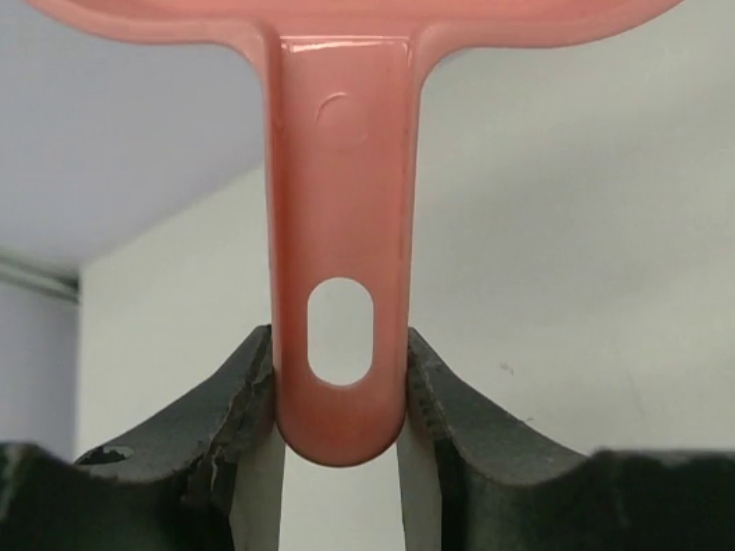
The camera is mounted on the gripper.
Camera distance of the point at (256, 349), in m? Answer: 0.120 meters
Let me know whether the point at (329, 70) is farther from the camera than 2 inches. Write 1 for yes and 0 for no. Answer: 1
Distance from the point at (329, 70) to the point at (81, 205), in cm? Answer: 66.2 centimeters
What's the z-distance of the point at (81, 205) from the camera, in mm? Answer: 681 millimeters
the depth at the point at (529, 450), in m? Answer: 0.075 meters
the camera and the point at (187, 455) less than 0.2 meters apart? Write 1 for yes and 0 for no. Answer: 1
